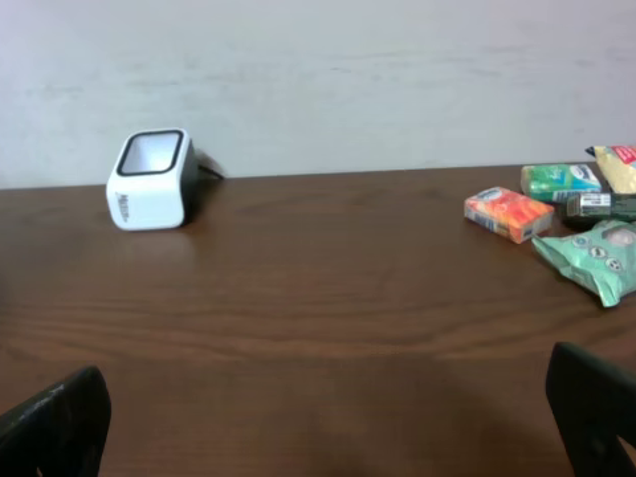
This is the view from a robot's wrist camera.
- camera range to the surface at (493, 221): 44 centimeters
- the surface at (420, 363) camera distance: 31 centimeters
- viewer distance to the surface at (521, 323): 34 centimeters
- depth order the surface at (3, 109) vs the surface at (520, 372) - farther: The surface at (3, 109)
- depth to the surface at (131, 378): 32 centimeters
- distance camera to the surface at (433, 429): 27 centimeters
